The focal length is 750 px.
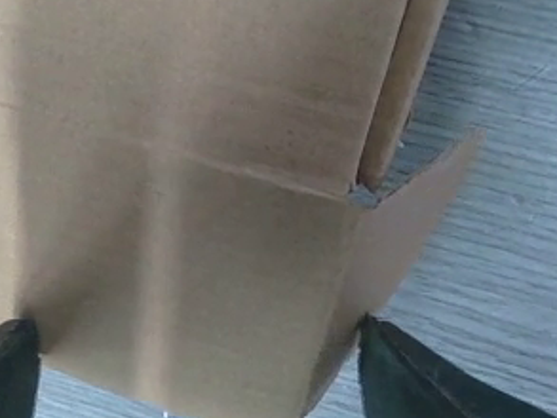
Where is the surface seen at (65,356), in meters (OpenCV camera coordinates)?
(-0.041, 0.028, 0.139)

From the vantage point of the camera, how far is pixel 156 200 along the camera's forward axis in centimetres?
12.2

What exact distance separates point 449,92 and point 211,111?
0.080 metres

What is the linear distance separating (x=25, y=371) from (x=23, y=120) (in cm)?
4.9

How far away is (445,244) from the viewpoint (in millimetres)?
190

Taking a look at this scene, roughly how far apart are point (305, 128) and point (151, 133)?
0.080ft

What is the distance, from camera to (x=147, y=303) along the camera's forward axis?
0.130 m

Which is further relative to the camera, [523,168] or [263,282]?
[523,168]

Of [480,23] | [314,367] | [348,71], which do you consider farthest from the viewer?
[480,23]

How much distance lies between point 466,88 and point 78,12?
96mm

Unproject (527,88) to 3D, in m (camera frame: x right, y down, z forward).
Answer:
(0.055, -0.027, 0.172)

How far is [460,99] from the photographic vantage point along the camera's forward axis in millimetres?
176

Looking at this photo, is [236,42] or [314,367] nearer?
[236,42]

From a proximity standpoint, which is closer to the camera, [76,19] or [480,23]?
[76,19]

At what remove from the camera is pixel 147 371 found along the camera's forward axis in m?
0.136

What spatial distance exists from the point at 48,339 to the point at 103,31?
0.061 m

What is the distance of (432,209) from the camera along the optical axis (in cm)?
18.1

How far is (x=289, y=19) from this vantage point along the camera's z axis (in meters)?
0.106

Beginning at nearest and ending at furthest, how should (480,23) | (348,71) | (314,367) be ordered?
(348,71), (314,367), (480,23)

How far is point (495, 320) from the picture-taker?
0.640ft

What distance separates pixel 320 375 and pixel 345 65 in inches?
2.28

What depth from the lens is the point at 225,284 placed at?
0.125 meters

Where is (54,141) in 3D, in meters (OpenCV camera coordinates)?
(-0.037, -0.011, 0.121)
